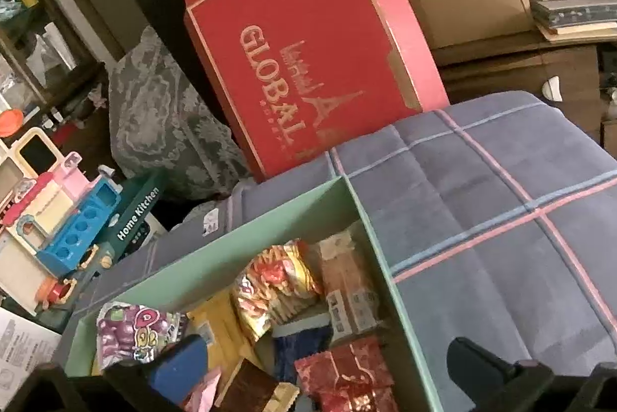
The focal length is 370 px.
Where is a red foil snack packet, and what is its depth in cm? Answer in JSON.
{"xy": [354, 363], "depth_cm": 23.6}
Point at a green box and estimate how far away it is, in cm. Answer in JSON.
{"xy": [326, 209], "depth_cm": 35.1}
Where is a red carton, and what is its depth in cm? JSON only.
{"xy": [310, 41], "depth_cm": 48.3}
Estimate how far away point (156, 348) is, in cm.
33.6
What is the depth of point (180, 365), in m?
0.105
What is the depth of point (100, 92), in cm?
108.4
